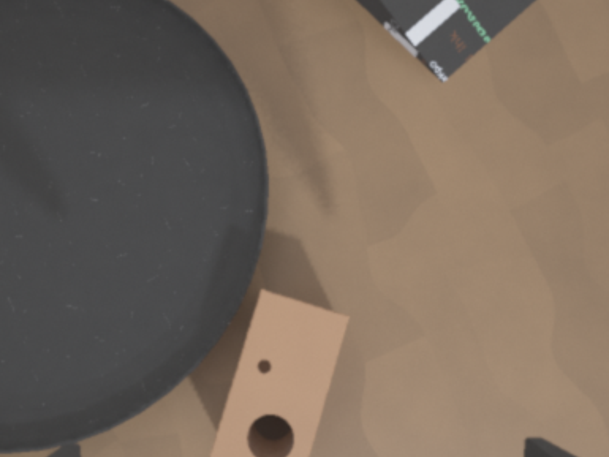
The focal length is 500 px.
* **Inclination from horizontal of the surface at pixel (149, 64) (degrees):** 2 degrees
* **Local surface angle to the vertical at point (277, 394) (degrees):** 90 degrees
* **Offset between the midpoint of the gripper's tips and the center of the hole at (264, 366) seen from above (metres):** 0.02 meters
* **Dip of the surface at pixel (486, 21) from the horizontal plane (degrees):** 17 degrees
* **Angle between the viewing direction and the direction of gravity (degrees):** 13 degrees
